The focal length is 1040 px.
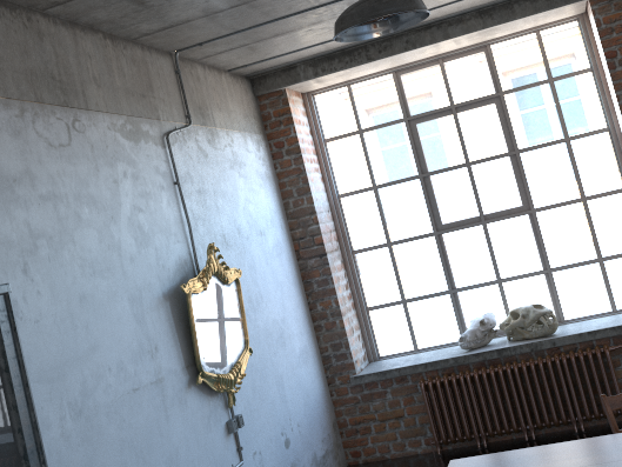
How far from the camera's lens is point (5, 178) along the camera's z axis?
5.22 meters

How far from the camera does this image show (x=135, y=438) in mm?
6015

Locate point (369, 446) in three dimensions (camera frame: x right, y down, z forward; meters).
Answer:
(0.55, 2.03, 10.30)

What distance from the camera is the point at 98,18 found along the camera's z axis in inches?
258

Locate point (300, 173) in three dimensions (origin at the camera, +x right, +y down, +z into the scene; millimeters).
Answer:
(-106, -592, 10310)

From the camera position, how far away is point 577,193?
1049 centimetres

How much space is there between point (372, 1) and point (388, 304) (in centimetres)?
617

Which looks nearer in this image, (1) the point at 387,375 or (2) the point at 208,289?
(2) the point at 208,289

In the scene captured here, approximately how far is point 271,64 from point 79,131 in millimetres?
3926

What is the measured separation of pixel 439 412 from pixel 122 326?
4.51 m

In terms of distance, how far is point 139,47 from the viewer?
24.6 feet

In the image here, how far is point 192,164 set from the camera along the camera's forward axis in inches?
316

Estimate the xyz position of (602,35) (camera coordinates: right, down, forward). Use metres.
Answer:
(2.61, -1.78, 9.60)

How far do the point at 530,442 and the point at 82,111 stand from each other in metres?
5.39

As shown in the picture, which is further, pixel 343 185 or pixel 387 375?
pixel 343 185

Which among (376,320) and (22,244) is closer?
(22,244)

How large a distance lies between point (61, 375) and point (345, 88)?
20.6 feet

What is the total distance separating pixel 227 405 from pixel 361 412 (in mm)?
2965

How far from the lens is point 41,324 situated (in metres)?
5.25

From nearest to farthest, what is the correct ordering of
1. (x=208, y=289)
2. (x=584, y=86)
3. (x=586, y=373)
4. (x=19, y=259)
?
(x=19, y=259)
(x=208, y=289)
(x=586, y=373)
(x=584, y=86)

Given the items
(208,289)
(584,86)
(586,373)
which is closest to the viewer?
(208,289)

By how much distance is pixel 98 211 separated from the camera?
20.4 ft

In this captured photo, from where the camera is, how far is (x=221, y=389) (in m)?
7.32
